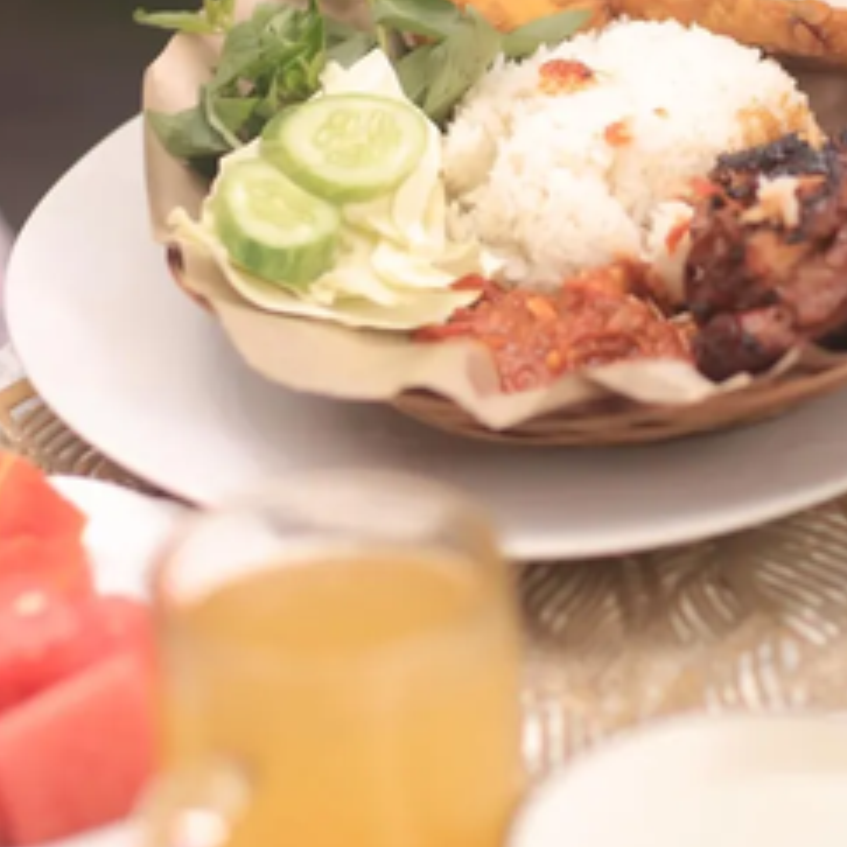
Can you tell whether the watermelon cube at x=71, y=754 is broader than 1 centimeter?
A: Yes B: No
A: Yes
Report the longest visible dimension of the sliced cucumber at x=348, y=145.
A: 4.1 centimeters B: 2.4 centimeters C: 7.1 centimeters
A: 4.1 centimeters
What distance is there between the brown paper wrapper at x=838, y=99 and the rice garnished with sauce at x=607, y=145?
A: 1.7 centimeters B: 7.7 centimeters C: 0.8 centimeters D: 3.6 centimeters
B: 7.7 centimeters
